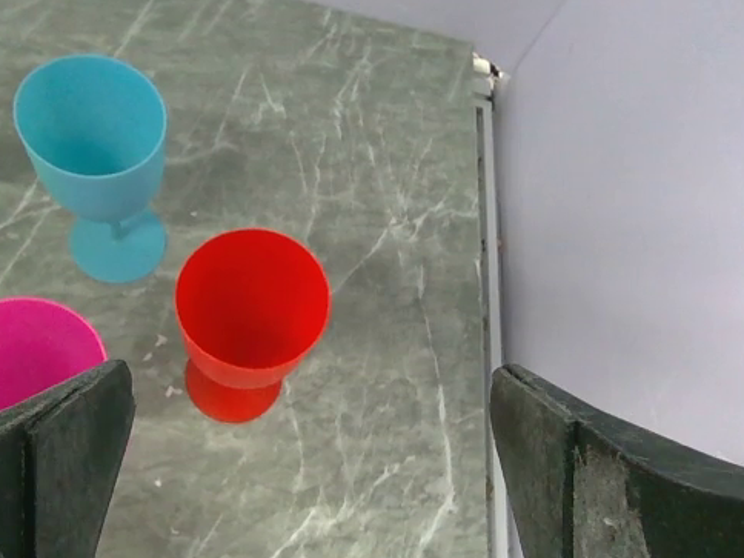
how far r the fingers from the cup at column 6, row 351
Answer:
24.4 centimetres.
